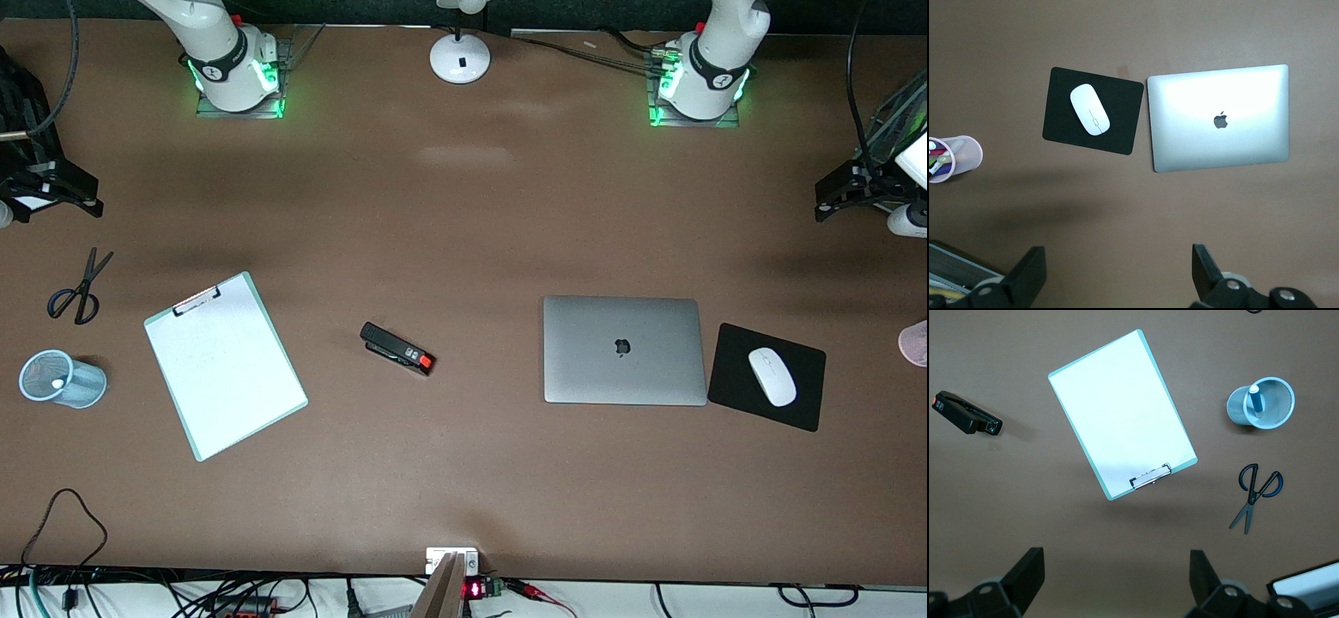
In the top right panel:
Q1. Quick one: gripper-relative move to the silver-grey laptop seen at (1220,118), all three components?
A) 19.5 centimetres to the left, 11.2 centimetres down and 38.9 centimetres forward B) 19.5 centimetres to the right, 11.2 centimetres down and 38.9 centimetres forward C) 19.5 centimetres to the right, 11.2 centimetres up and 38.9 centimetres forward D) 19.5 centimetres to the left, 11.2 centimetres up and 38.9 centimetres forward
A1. C

